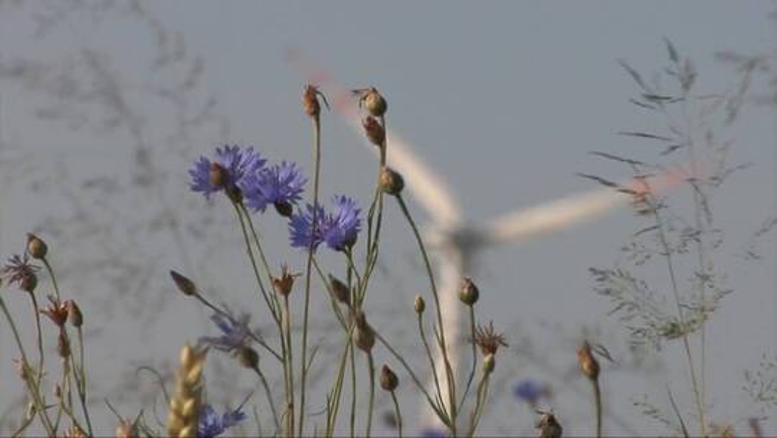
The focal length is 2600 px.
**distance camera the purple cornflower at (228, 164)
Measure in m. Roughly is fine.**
It's 1.3 metres away.

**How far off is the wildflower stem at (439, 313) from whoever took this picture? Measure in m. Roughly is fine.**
I'd estimate 1.3 metres.

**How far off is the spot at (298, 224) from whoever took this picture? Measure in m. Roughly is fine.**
Its depth is about 1.3 metres.

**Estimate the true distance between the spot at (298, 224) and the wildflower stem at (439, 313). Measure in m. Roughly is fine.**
I get 0.1 metres.

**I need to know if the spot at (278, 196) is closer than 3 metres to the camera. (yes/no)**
yes

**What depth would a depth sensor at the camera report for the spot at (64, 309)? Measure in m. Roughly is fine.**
1.3 metres or so.

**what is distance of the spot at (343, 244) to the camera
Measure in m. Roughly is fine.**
Maybe 1.3 metres.

